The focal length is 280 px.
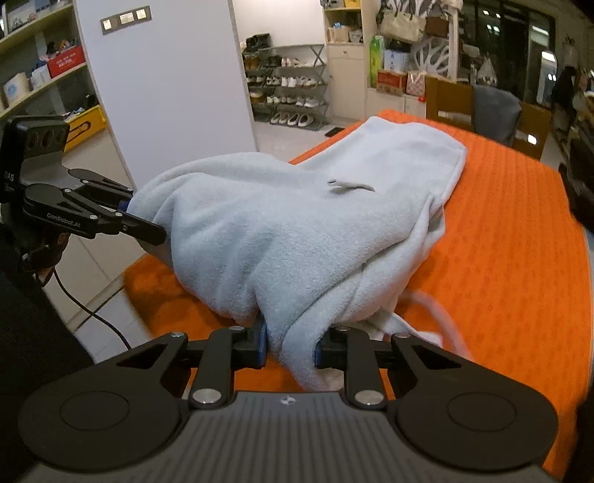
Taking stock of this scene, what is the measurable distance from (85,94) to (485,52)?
3.934 metres

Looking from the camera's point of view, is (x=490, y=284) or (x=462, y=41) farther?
(x=462, y=41)

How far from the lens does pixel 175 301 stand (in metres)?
0.329

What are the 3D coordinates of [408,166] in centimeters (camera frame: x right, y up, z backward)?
(19.8, 14.1, -42.3)

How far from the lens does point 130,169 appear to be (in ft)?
4.052

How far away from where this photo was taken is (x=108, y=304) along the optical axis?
136.8 centimetres

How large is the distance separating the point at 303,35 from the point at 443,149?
262.4 centimetres

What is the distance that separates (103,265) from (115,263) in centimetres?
7.7

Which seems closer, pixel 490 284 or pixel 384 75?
pixel 490 284

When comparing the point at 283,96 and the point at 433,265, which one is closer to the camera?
the point at 433,265

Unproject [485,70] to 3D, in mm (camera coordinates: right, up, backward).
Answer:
(2370, 2179, -2200)

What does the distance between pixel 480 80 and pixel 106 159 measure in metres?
3.793

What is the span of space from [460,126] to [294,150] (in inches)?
69.67

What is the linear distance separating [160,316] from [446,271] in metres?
0.369

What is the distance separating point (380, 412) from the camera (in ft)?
0.173

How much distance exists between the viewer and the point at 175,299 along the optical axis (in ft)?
1.082

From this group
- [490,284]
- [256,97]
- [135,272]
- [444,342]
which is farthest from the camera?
[256,97]

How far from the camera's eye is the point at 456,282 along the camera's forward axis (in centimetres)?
30.3

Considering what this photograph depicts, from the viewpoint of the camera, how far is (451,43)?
5.212 ft

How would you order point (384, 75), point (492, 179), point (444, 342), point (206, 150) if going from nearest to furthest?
point (444, 342) → point (492, 179) → point (206, 150) → point (384, 75)

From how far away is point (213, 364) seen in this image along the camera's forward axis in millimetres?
71

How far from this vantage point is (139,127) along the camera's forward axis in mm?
1174

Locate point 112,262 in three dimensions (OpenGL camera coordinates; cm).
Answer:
(-102.3, -6.9, -136.1)
